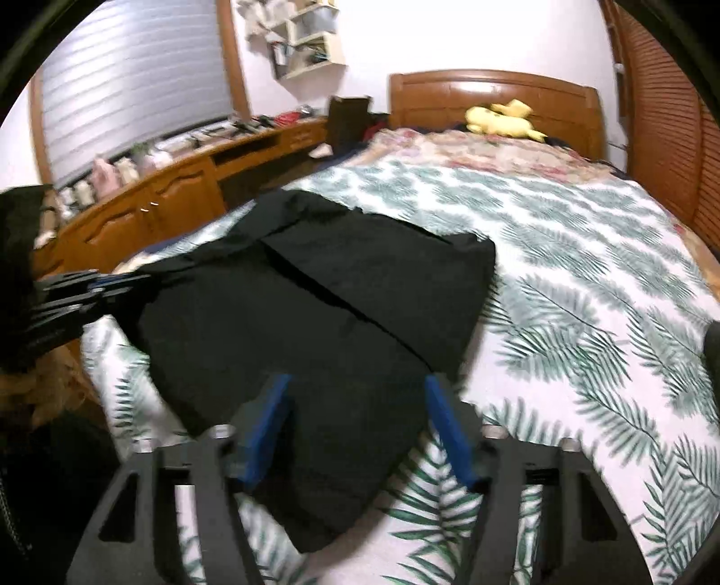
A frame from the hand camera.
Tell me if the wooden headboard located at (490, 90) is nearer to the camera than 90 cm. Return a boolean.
false
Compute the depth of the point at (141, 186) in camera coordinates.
85.9 cm from the camera.
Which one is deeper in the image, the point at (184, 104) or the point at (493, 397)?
The point at (184, 104) is further.
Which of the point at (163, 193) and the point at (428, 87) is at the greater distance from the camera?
The point at (428, 87) is more distant.
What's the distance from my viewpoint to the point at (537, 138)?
The point at (537, 138) sits about 112.6 cm away.
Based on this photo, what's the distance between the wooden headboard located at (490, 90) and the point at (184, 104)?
It's about 193.0 cm.
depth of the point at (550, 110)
Approximately 108.3 cm.
